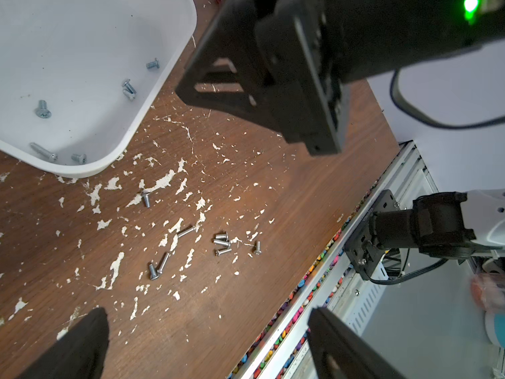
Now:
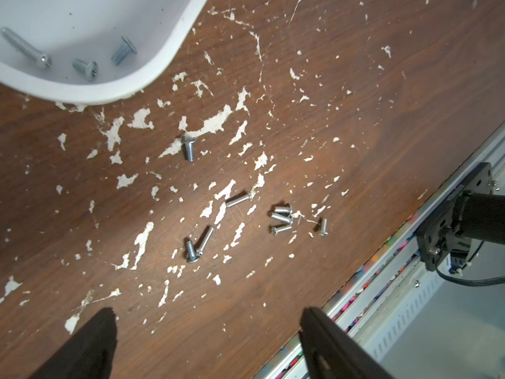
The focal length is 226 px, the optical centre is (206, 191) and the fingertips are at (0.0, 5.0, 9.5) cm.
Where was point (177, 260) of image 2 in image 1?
[143, 280]
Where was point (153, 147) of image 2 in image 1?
[121, 201]
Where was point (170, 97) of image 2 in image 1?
[132, 168]
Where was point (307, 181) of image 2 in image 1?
[239, 214]
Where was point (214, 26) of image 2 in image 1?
[158, 126]
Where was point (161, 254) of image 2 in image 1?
[131, 276]
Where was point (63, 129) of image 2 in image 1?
[62, 194]
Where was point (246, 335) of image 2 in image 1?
[208, 345]
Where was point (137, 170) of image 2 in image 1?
[111, 216]
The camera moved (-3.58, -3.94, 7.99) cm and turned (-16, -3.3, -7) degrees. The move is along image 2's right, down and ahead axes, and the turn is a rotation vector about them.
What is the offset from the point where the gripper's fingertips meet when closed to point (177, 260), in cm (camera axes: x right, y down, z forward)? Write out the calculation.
Match in image 1: (143, 280)
Lens distortion: small
With the camera's turn undone = (143, 280) rotated by (16, 3.3, 7) degrees = (154, 205)
Parallax in y = 205 − 260 = -55 px
Pixels from centre = 205 − 191 = 14 px
Depth = (focal length × move down − pixels from centre × move ahead) / parallax = (226 × (-3.94) − 14 × 7.99) / (-55) = (-890.44 − 111.86) / (-55) = -1002.3 / (-55) = 18.2 cm
Right of the camera ≈ -2.3 cm
Down from the camera ≈ 5.2 cm
Offset = (right, down, depth) − fingertips = (-2.3, 5.2, 18.2) − (0.0, 5.0, 9.5) = (-2.3, 0.2, 8.7) cm
Between the fingers? no
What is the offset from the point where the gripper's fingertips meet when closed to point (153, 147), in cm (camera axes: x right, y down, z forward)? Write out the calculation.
Match in image 1: (121, 201)
Lens distortion: small, but non-square pixels can throw off triangulation
Depth by eye ≈ 16.1 cm
Right of the camera ≈ -3.8 cm
Down from the camera ≈ -2.9 cm
Offset = (right, down, depth) − fingertips = (-3.8, -2.9, 16.1) − (0.0, 5.0, 9.5) = (-3.8, -7.9, 6.6) cm
Between the fingers? no
